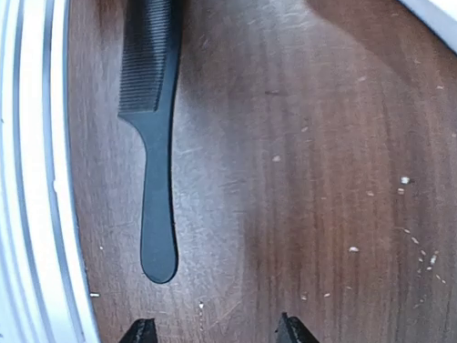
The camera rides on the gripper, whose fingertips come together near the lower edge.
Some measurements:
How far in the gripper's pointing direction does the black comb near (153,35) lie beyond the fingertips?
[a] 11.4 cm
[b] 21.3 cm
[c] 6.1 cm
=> a
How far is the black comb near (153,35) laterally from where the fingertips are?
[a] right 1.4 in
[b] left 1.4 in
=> b
